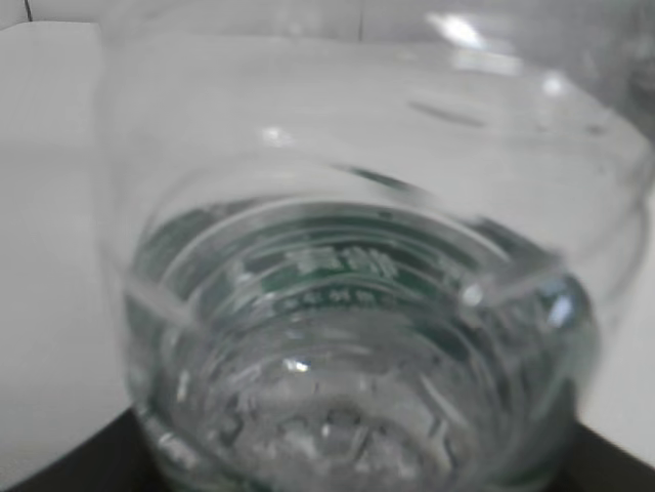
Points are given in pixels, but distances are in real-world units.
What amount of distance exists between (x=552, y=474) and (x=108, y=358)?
14.2 cm

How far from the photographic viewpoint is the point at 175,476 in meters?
0.085

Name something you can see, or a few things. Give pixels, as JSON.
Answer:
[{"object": "cestbon bottle", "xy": [358, 309]}]

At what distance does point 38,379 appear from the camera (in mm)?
158

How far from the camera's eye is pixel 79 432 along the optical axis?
144 millimetres

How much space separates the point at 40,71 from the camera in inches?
15.63

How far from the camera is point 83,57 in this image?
43.5 centimetres

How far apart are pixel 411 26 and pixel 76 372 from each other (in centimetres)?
57.7

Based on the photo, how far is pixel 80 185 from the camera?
257mm

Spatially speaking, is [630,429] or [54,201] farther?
[54,201]

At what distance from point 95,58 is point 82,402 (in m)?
0.368

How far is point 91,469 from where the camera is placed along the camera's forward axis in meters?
0.071

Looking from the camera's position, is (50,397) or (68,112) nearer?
(50,397)

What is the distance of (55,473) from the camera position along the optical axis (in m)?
0.070

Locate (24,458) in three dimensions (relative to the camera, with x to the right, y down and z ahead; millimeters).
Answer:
(-81, 62, 136)

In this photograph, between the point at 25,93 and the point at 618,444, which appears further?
the point at 25,93

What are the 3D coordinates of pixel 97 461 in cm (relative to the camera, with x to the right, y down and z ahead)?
(-3.3, 3.3, 7.3)
